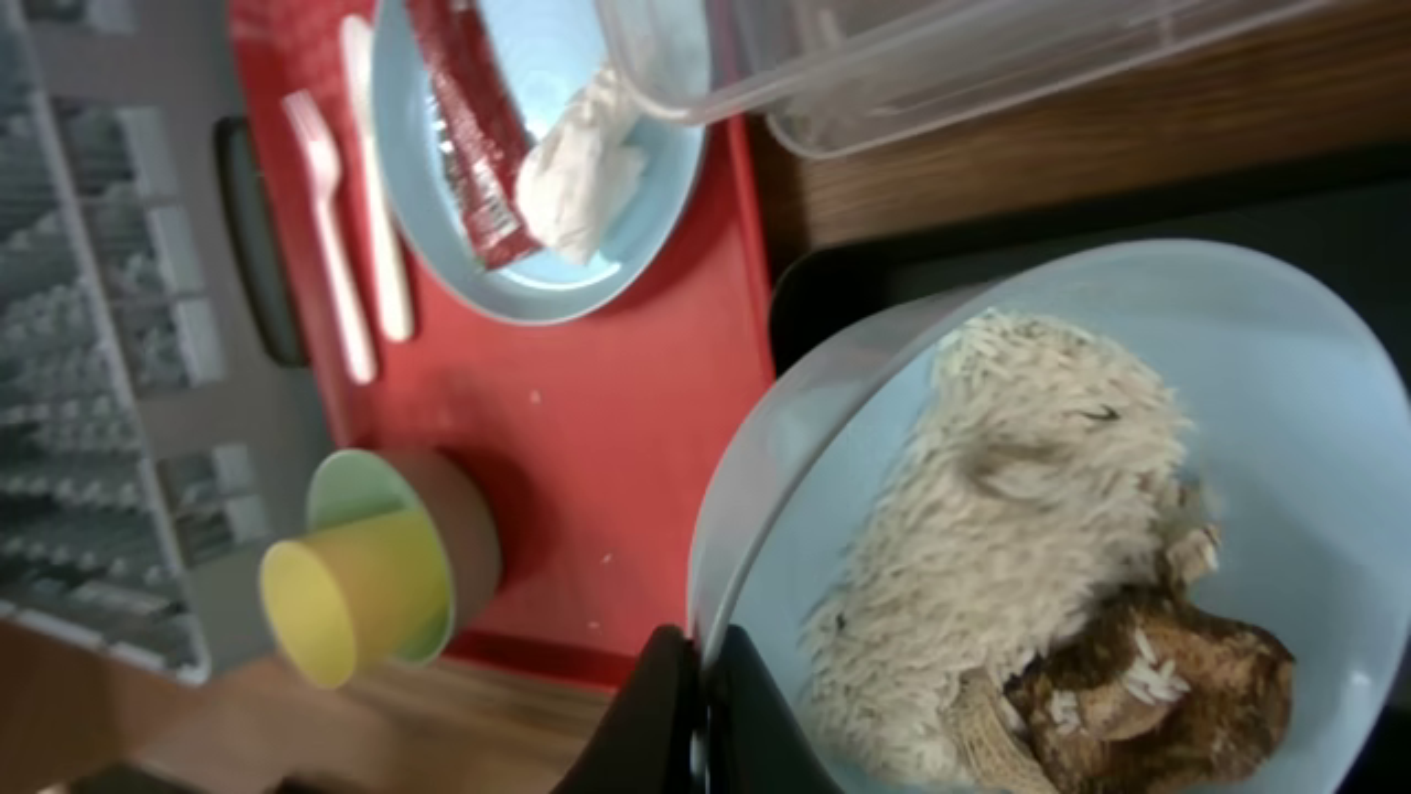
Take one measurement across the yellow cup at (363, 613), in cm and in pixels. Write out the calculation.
True span ≈ 6.9 cm
Endpoints: (338, 525), (378, 662)
Span in the image = √((378 - 338)² + (662 - 525)²) = 143 px
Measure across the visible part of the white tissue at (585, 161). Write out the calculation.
True span ≈ 4.0 cm
Endpoints: (545, 134), (633, 193)
Span in the image = √((633 - 545)² + (193 - 134)²) = 106 px
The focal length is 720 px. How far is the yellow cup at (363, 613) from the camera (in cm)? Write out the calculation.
Distance from the camera = focal length × true span / span in the image = 720 × 6.9 / 143 = 34.7 cm
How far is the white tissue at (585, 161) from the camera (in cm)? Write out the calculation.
Distance from the camera = focal length × true span / span in the image = 720 × 4.0 / 106 = 27.2 cm
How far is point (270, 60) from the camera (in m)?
0.40
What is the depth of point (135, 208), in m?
0.38
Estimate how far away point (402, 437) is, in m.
0.41
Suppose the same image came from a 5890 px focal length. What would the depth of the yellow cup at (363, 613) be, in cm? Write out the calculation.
Distance from the camera = focal length × true span / span in the image = 5890 × 6.9 / 143 = 284.2 cm
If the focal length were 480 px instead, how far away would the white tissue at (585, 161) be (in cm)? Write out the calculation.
Distance from the camera = focal length × true span / span in the image = 480 × 4.0 / 106 = 18.1 cm
